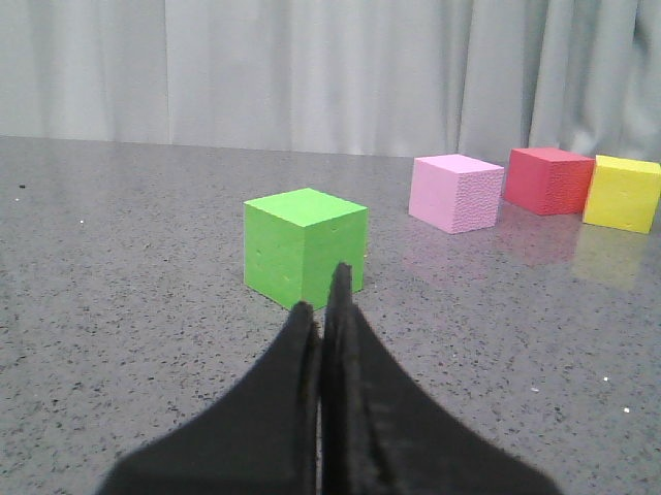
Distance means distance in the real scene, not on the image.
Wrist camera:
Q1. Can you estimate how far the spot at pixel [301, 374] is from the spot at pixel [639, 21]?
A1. It's about 879 millimeters.

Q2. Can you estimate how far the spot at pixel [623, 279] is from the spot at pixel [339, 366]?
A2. It's about 390 millimeters.

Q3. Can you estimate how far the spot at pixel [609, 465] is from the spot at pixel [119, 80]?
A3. It's about 764 millimeters.

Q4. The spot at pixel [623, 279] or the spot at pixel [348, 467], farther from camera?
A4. The spot at pixel [623, 279] is the more distant one.

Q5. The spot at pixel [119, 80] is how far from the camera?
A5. That's 761 millimeters.

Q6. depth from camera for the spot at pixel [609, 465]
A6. It's 221 millimeters away.

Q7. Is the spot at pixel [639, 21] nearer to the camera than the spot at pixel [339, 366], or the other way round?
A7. The spot at pixel [339, 366] is nearer.

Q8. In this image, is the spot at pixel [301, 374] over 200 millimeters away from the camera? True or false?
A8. false

